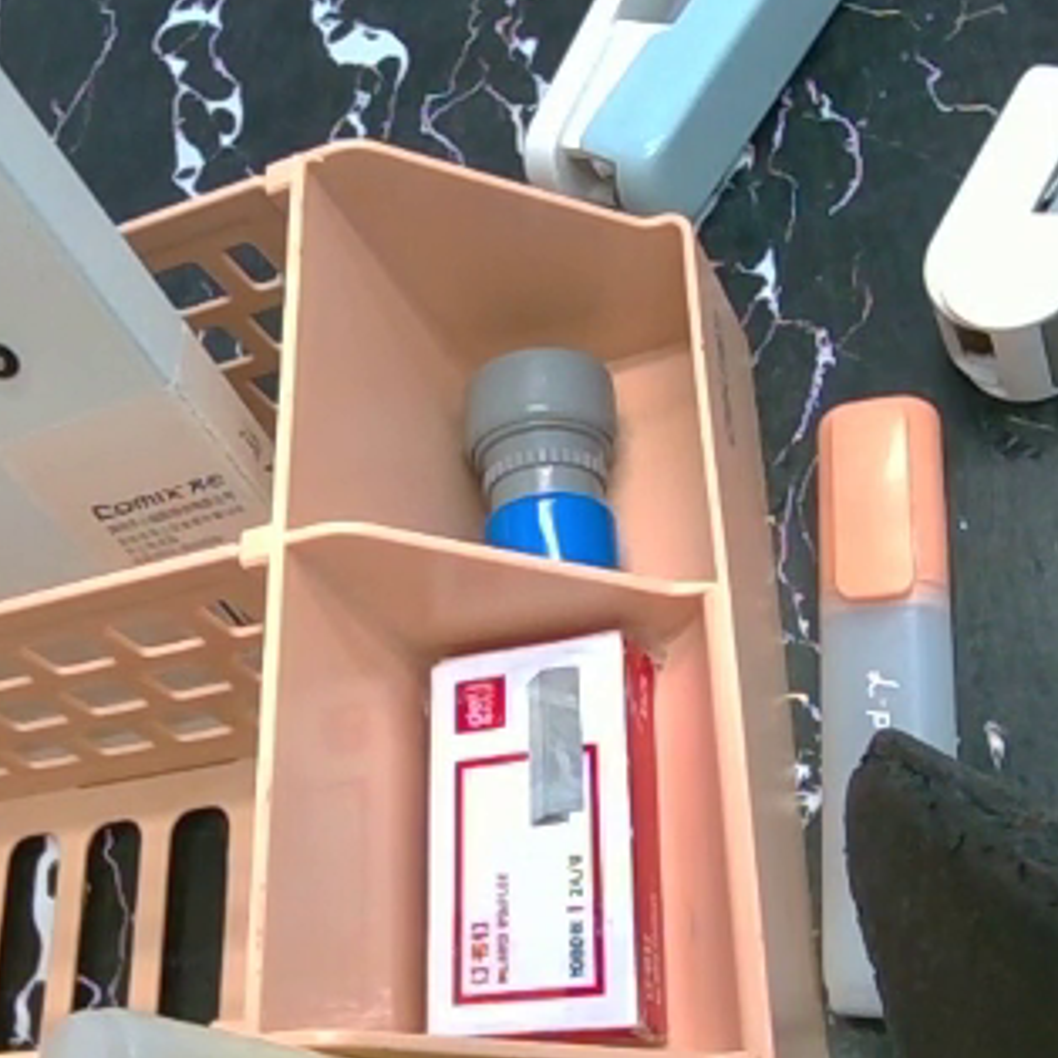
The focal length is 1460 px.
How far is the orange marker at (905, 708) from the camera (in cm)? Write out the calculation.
Physical span ≈ 2.3 cm
Opposite edges: (821, 709), (956, 708)
Apparent span = sqrt((956 - 821)^2 + (709 - 708)^2) = 135 px
Distance = focal length * physical span / apparent span = 1460 * 2.3 / 135 = 24.9 cm
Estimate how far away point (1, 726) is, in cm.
30.8
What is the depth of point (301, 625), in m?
0.236
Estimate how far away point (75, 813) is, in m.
0.341
